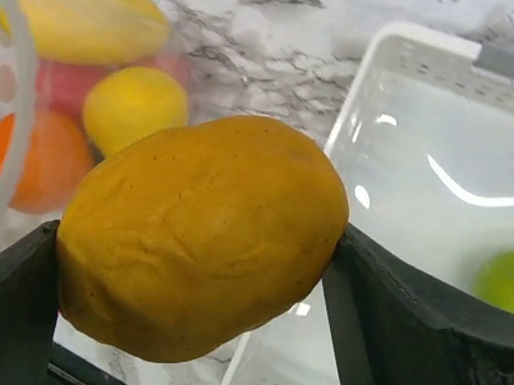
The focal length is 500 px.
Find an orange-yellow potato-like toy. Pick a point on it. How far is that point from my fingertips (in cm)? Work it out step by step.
Where the fingertips would meet: pixel (202, 232), depth ≈ 14.9 cm
Orange-yellow potato-like toy: pixel (200, 233), depth ≈ 11.4 cm
Forward = object depth - fingertip depth = 11.4 - 14.9 = -3.5 cm
Right of the fingertips ≈ 0.1 cm
Down from the fingertips ≈ -0.4 cm
Straight-line distance = √(forward² + right² + down²) = √((-3.5)² + 0.1² + (-0.4)²) = 3.5 cm
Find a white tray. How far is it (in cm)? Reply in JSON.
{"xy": [411, 100], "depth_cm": 39.8}
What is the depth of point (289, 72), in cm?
42.6
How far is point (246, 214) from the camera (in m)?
0.115
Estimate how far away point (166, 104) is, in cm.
33.6
